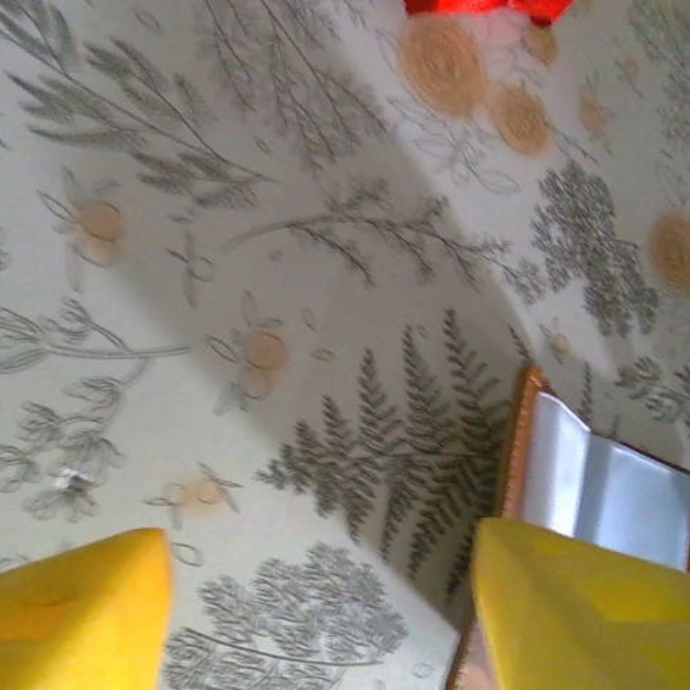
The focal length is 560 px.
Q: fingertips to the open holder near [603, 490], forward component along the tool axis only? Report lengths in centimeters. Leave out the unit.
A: 10
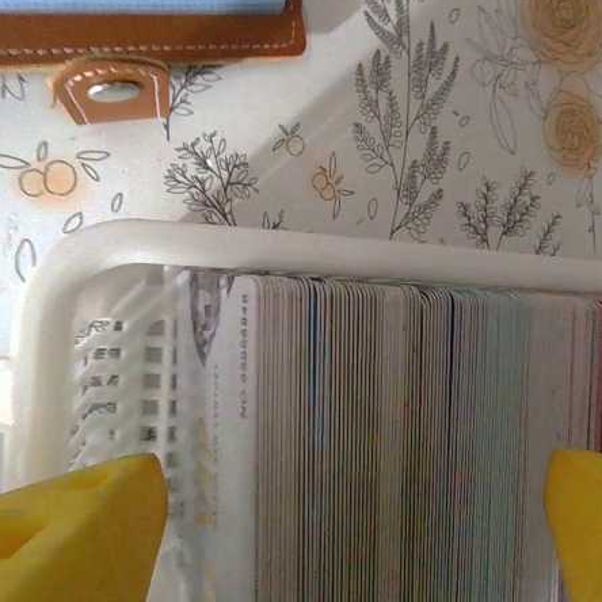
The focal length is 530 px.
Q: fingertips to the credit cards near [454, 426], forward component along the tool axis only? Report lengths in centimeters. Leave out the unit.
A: 2
